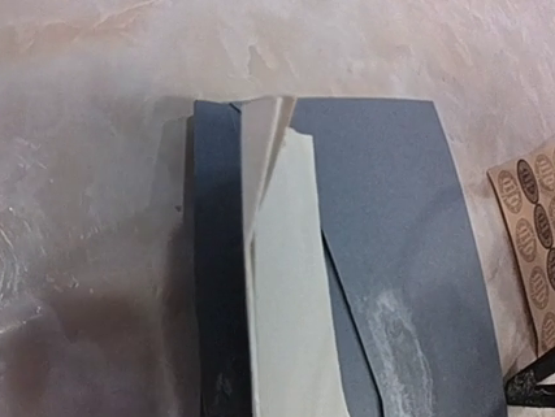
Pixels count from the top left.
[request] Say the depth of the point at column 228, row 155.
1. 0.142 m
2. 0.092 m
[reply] 1.
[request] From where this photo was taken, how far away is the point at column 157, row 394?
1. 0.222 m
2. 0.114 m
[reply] 2.
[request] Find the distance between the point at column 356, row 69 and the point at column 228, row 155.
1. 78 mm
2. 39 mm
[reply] 1.
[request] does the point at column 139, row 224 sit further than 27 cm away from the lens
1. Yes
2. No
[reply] 2.
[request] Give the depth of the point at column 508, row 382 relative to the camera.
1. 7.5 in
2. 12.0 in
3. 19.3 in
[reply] 1.
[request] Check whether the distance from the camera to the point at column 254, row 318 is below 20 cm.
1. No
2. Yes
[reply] 2.
